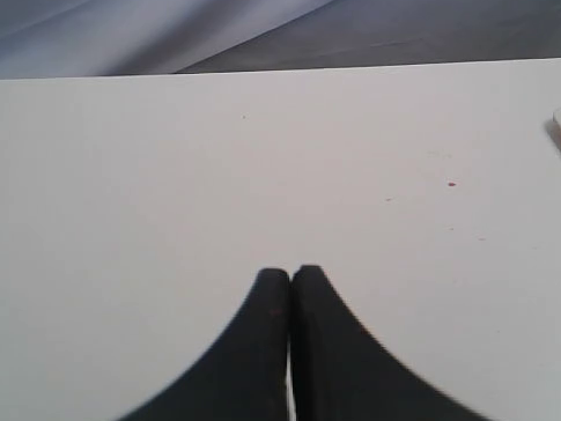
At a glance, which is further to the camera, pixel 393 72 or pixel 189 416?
pixel 393 72

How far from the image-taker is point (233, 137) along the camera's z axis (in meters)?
0.53

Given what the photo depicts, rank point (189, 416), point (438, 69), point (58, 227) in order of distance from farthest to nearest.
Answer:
point (438, 69)
point (58, 227)
point (189, 416)

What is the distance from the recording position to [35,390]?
0.32m

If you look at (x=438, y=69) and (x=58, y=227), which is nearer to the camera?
(x=58, y=227)

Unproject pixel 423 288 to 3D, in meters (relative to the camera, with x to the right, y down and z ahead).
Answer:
(0.091, 0.049, 0.365)

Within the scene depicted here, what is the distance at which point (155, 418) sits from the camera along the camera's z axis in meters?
0.07

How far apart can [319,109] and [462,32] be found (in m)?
0.61

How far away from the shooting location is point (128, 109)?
58.7 cm

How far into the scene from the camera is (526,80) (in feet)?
1.96

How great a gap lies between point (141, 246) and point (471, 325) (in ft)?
0.74

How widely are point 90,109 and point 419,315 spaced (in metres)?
0.41

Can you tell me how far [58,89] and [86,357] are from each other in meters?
0.39

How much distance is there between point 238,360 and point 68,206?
1.319 feet

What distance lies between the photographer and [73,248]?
16.28 inches

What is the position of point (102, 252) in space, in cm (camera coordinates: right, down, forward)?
(-12.6, 3.0, 40.8)

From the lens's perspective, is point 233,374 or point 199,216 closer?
point 233,374

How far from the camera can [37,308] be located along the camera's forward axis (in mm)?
369

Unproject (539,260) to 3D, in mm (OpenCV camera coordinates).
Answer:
(172, 33, 381)

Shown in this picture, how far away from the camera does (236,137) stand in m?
0.53

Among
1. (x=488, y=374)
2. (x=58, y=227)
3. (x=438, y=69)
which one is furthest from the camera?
(x=438, y=69)

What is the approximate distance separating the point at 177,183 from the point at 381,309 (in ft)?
0.68

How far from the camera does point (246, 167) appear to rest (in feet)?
1.60
